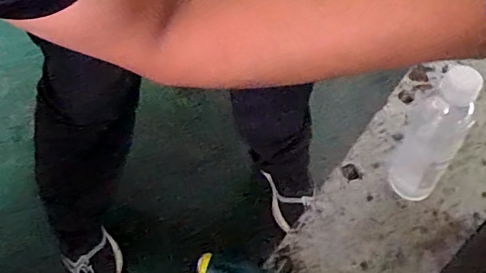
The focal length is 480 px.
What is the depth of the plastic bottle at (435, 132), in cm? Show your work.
Opposite edges: (469, 65), (399, 196)
Physical size ≈ 15.9 cm
Apparent size = √((469 − 399)² + (196 − 65)²) = 149 px
Distance from the camera = focal length × physical size ÷ apparent size = 480 × 15.9 ÷ 149 = 51.2 cm
